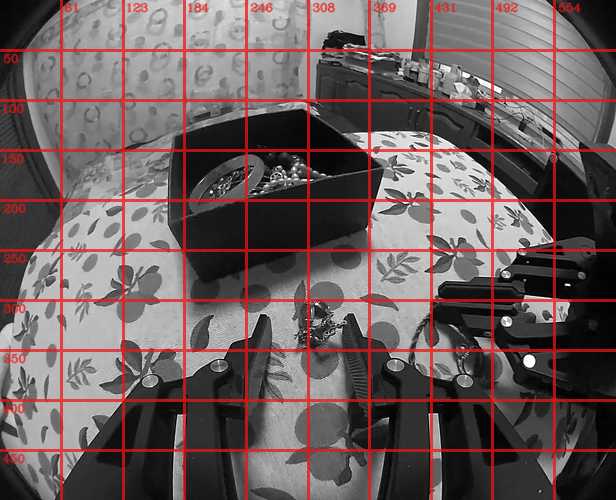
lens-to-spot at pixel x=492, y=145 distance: 82.6 centimetres
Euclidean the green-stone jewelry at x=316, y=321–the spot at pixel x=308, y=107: 138.7 centimetres
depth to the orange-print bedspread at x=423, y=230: 18.4 centimetres
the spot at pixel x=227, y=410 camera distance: 6.2 centimetres
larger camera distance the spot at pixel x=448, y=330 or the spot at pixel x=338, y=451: The spot at pixel x=448, y=330
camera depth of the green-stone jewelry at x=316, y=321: 12.8 centimetres
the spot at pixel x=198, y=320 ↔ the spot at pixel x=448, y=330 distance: 15.8 centimetres
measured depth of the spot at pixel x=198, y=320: 13.0 centimetres
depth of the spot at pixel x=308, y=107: 116.0 centimetres
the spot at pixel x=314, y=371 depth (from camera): 11.6 centimetres
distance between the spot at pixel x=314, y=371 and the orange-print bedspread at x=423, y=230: 14.4 centimetres
